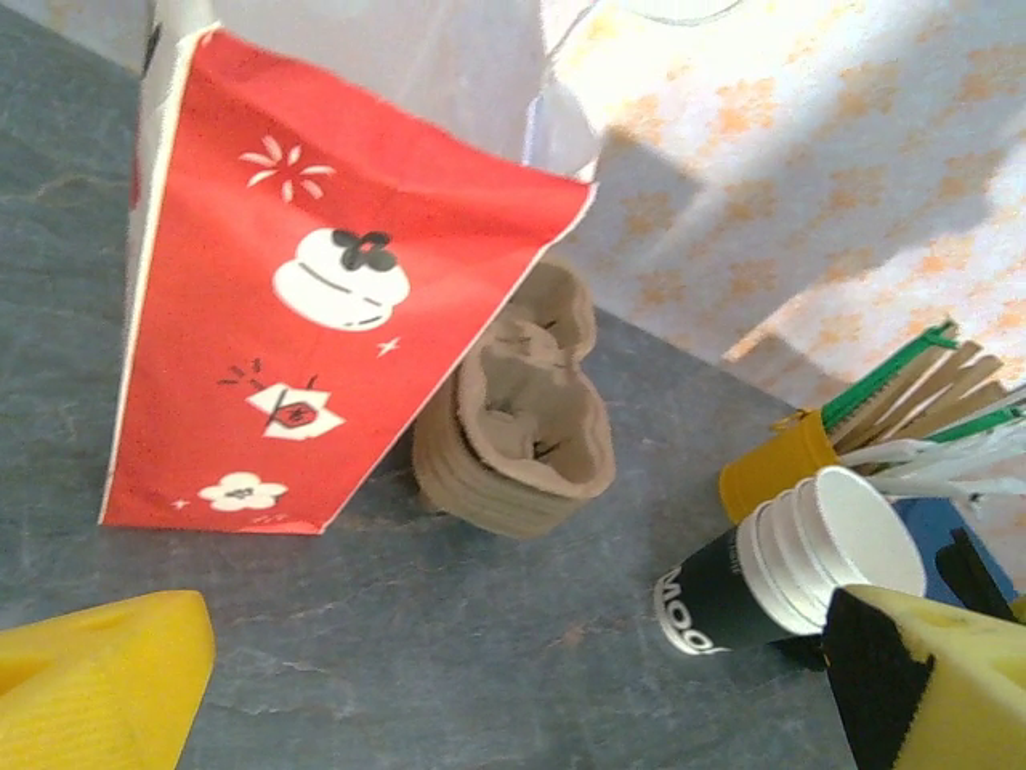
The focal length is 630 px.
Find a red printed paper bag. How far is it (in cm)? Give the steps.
Pixel: (326, 247)
Opposite edges: (130, 261), (507, 297)
Size in the image = sqrt((507 - 130)^2 + (297 - 261)^2) = 379 px
Physical size: about 11.6 cm
Depth = focal length * physical size / size in the image = 630 * 11.6 / 379 = 19.3 cm
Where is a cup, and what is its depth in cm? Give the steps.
Pixel: (760, 586)
Opposite edges: (656, 610), (902, 521)
Size in the image = sqrt((902 - 656)^2 + (610 - 521)^2) = 262 px
Physical size: about 17.3 cm
Depth = focal length * physical size / size in the image = 630 * 17.3 / 262 = 41.6 cm
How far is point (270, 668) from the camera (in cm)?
31.0
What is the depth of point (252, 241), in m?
0.18
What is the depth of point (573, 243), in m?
0.63
